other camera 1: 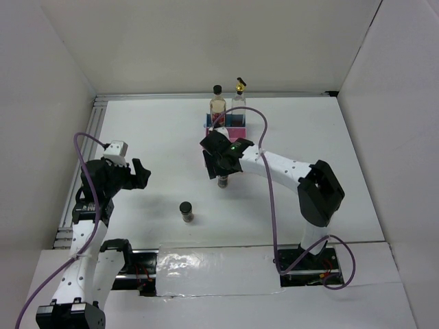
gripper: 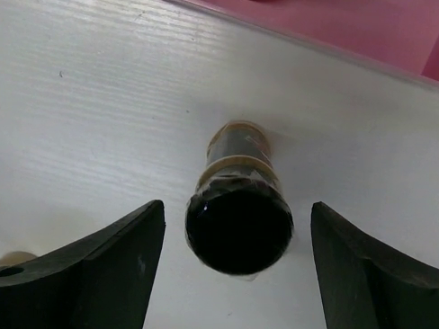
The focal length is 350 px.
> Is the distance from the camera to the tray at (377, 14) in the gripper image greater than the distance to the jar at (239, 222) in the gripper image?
yes
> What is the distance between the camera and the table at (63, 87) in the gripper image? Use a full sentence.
From the lens, the table at (63, 87) in the gripper image is about 8.8 in away.
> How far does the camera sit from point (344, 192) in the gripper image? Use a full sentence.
The distance from the camera to point (344, 192) in the gripper image is 9.3 in.
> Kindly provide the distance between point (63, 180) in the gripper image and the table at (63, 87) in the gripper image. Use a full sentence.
The segment joining point (63, 180) in the gripper image and the table at (63, 87) in the gripper image has a length of 2.5 in.
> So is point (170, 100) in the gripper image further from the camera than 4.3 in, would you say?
yes
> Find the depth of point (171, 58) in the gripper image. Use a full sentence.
From where the picture was taken, point (171, 58) in the gripper image is about 8.4 in away.
